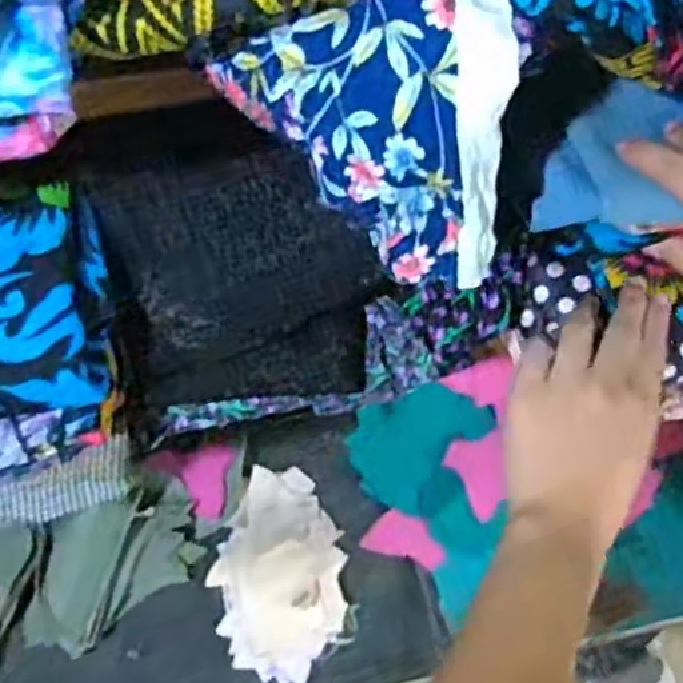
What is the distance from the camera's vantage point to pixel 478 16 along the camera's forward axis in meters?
0.313

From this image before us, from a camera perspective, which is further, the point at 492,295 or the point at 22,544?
the point at 22,544

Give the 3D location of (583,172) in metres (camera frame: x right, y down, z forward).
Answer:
(0.112, -0.078, 0.410)

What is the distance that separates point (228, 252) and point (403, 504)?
34.7cm

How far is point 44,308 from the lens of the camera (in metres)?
0.422

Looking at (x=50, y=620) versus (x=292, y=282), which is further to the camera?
(x=50, y=620)

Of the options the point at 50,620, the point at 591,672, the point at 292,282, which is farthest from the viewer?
the point at 591,672

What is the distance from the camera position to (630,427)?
42.7 cm

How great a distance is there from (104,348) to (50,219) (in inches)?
2.66

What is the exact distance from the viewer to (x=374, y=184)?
33.0 centimetres

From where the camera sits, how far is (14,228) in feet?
1.454

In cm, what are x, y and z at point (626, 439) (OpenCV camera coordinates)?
(13.5, 4.6, 42.3)

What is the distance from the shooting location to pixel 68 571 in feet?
2.331

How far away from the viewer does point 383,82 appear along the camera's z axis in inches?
12.62

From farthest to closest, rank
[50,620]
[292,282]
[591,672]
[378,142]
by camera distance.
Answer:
1. [591,672]
2. [50,620]
3. [292,282]
4. [378,142]

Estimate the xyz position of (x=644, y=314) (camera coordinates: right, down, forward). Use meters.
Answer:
(0.159, -0.014, 0.464)

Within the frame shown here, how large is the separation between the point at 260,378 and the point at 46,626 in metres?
0.334

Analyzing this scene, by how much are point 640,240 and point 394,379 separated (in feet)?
0.528

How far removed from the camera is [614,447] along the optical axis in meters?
0.420

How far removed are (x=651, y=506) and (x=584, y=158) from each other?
1.537 feet

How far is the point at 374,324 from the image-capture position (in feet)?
1.686

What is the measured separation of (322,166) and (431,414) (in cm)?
50.5

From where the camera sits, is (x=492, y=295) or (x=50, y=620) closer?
(x=492, y=295)
